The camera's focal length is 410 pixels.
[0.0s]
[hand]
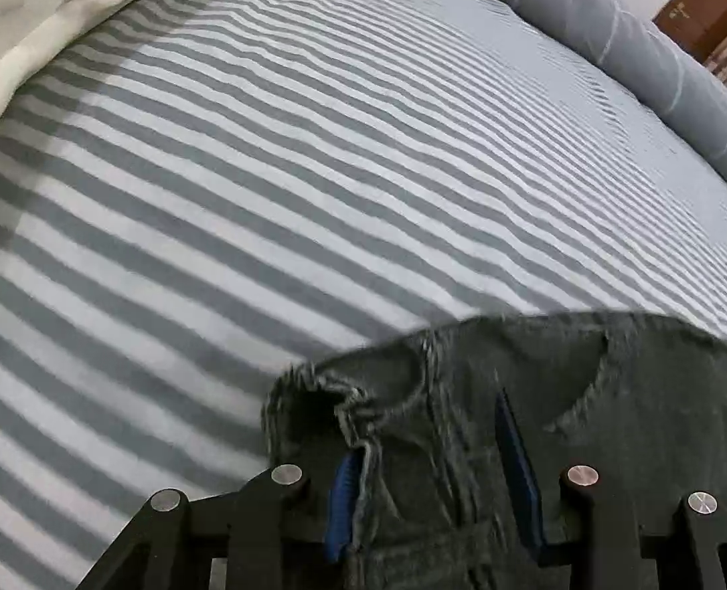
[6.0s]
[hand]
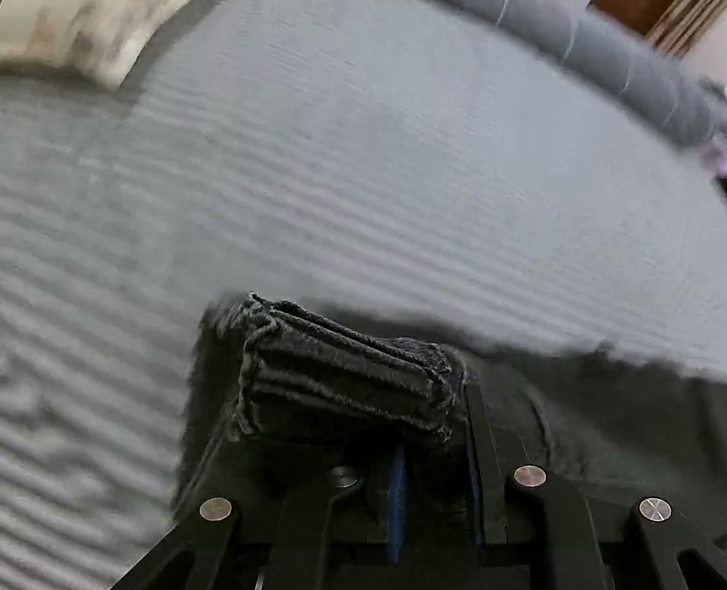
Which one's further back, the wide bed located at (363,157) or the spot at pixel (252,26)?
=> spot at pixel (252,26)
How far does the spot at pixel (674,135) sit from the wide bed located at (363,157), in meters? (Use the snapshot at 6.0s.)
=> 1.120
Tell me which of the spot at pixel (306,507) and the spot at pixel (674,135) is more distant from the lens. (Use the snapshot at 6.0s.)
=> spot at pixel (674,135)
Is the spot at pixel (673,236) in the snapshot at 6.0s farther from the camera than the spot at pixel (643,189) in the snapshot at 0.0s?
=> yep
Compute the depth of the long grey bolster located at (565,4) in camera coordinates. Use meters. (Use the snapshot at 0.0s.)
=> 0.520
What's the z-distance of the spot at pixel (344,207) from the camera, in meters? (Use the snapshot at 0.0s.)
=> 0.173
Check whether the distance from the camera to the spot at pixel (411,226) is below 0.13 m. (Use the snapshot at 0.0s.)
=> nope
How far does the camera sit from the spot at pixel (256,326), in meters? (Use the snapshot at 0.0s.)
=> 0.133
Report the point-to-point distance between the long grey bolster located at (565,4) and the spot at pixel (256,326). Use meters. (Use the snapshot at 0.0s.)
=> 0.745
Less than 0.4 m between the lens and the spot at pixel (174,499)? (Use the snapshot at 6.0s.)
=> yep
